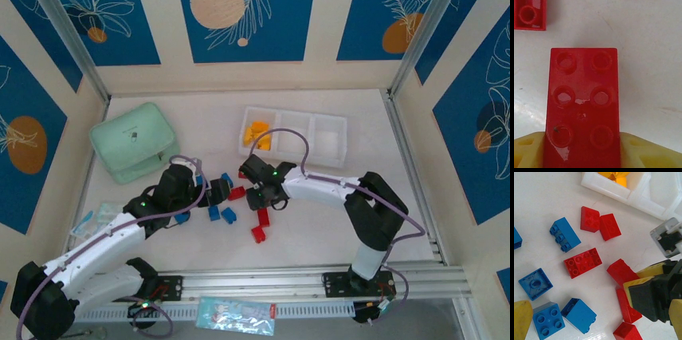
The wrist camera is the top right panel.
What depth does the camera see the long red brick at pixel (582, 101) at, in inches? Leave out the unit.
3.5
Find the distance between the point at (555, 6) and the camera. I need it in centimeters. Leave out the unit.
11.7
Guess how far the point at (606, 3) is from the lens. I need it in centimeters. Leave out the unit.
11.6
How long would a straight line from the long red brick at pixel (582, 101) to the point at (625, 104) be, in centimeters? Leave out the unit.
4.8
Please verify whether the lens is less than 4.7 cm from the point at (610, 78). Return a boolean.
false
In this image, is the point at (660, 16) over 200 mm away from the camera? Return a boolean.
false
